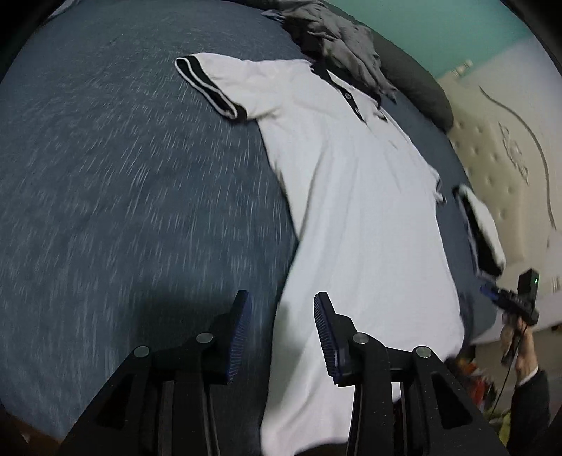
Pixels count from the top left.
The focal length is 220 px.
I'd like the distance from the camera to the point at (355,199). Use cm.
That's 29.0 centimetres.
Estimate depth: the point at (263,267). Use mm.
199 millimetres, roughly.
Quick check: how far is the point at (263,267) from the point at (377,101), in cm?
Close to 58.6 centimetres.
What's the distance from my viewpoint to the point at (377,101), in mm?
The depth is 483 millimetres.
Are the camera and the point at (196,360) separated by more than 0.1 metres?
no
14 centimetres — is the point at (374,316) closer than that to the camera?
no
